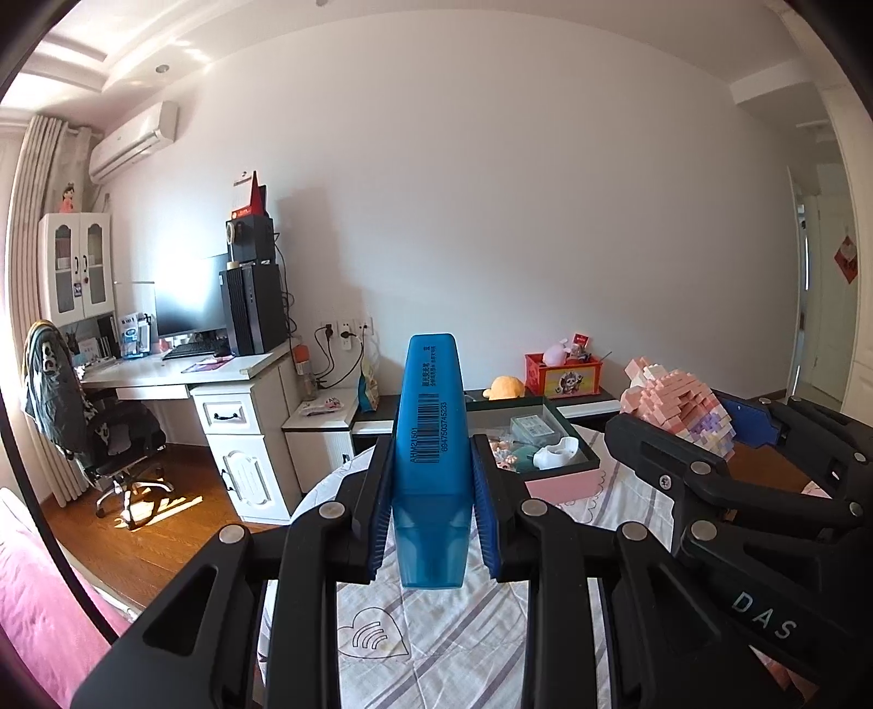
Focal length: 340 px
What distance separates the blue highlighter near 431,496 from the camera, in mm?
around 95 mm
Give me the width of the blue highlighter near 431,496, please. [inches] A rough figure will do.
around 1 in
